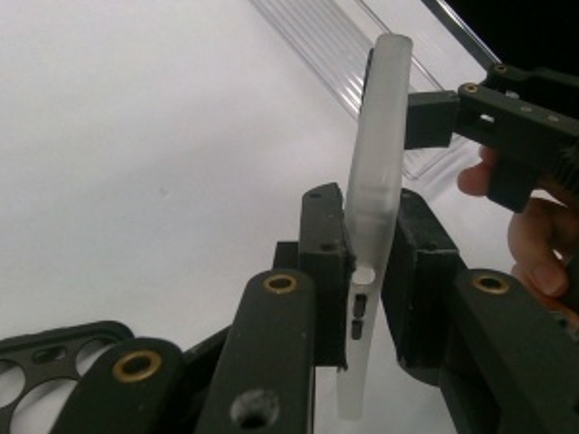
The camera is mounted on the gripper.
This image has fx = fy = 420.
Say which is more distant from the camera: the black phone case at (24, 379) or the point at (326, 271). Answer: The black phone case at (24, 379).
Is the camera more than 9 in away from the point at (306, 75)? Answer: Yep.
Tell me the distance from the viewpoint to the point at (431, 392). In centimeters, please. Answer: About 25.2 cm.
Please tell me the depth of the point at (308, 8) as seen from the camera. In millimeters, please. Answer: About 377 mm.
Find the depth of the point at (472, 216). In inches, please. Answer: About 13.4 in.
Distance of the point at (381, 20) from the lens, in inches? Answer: About 16.5 in.
